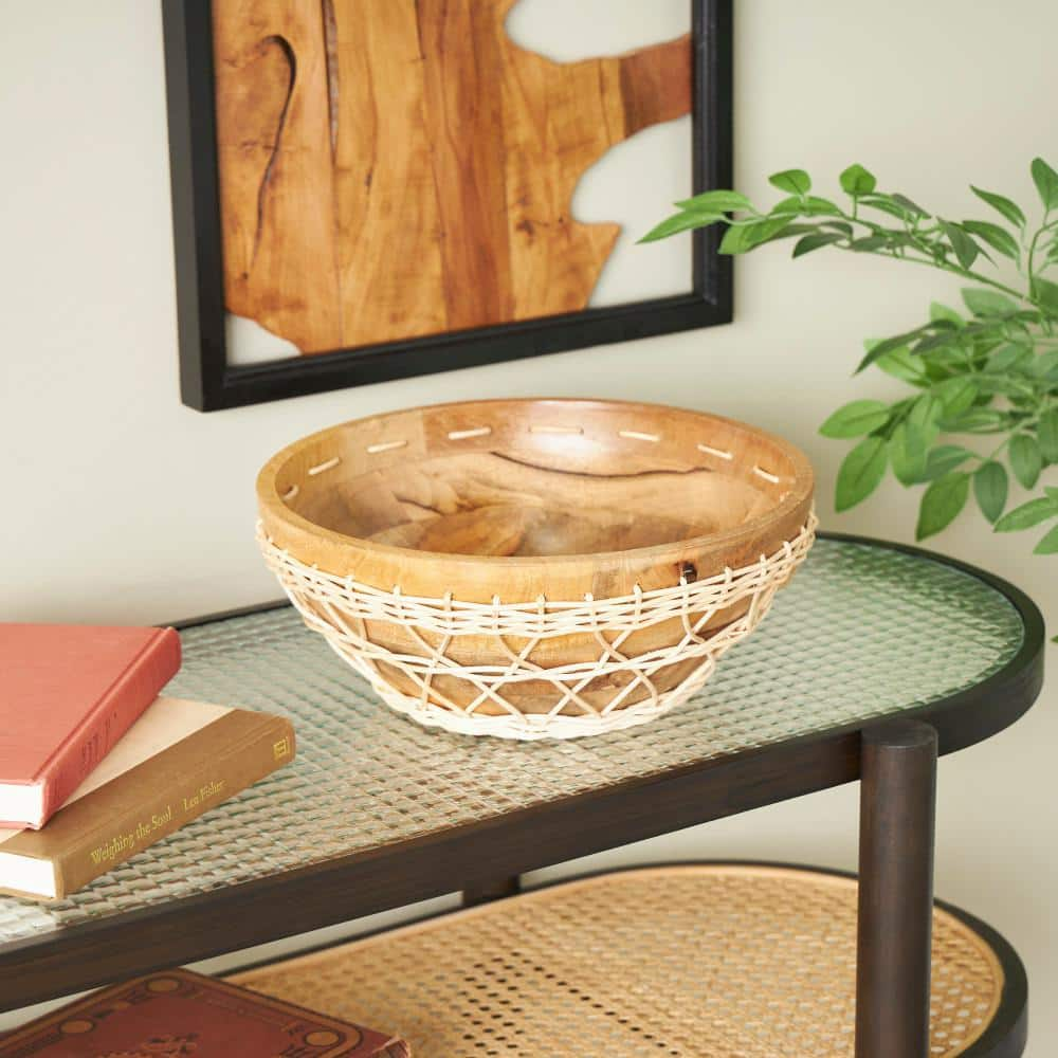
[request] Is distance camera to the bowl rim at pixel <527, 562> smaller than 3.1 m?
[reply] yes
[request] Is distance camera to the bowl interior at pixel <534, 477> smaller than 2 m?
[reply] yes
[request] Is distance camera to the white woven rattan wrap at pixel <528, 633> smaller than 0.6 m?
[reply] no
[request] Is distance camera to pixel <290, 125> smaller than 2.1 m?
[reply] yes
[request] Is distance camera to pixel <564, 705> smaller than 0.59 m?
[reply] no
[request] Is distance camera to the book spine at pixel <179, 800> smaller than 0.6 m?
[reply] no
